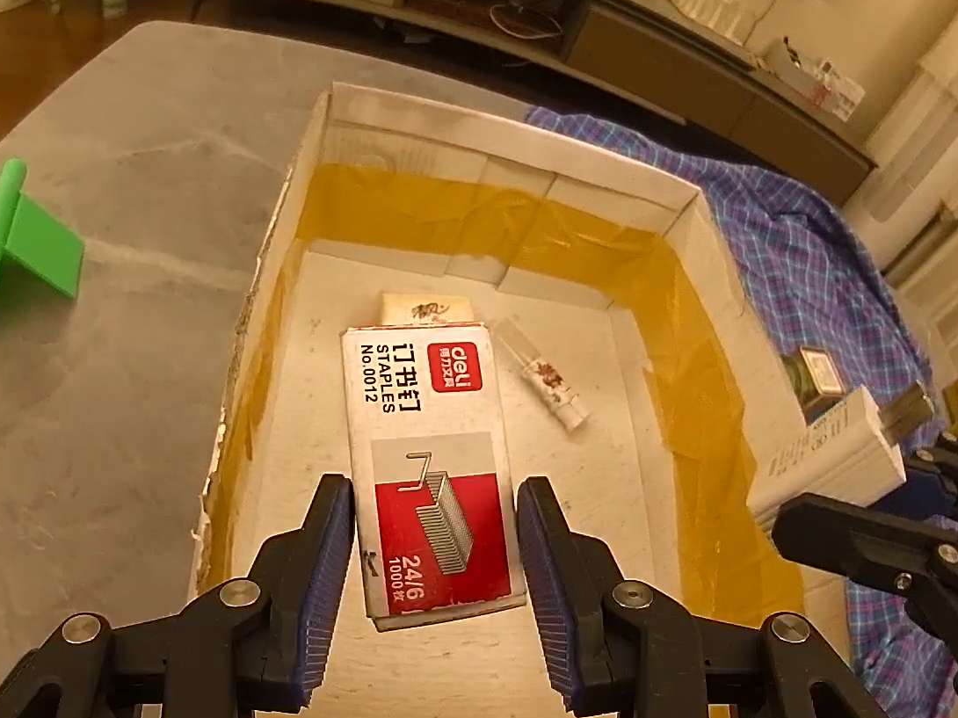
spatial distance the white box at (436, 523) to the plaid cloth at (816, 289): 59.8cm
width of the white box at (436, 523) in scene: 3.6cm
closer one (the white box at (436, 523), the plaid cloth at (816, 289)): the white box
